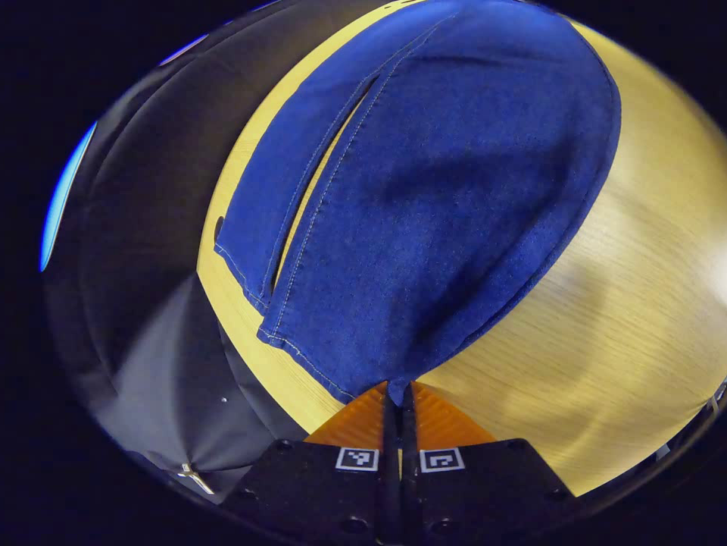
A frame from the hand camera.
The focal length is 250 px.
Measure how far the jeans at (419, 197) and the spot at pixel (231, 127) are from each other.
~547 mm
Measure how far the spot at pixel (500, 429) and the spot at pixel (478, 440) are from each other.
~50 mm
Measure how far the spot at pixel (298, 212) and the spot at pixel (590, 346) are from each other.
~225 mm
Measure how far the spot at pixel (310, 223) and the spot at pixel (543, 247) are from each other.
~149 mm
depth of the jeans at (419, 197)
~118 mm
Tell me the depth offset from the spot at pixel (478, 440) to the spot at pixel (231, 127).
~335 mm
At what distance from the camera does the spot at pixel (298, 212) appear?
~199 mm
